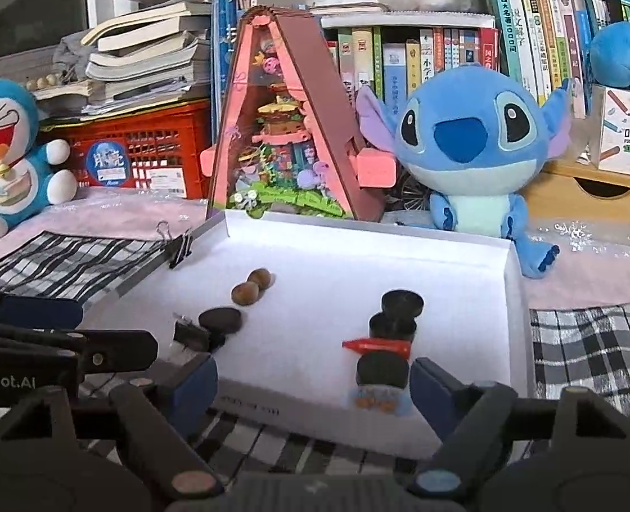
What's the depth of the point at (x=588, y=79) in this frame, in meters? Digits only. 0.398
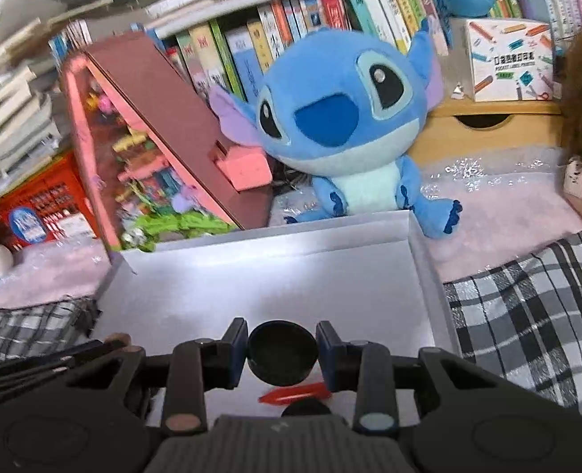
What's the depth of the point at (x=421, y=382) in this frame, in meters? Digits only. 0.077
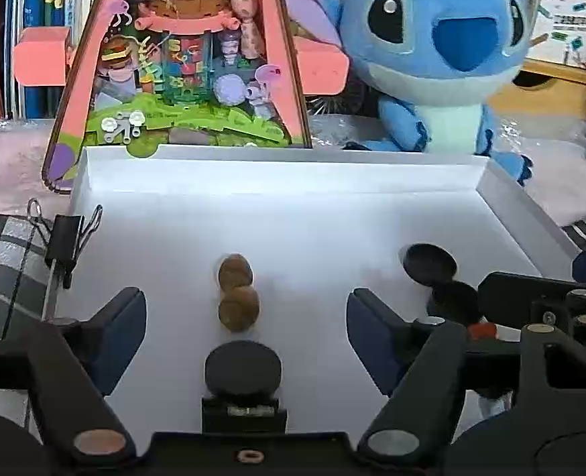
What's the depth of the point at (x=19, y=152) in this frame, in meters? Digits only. 0.316
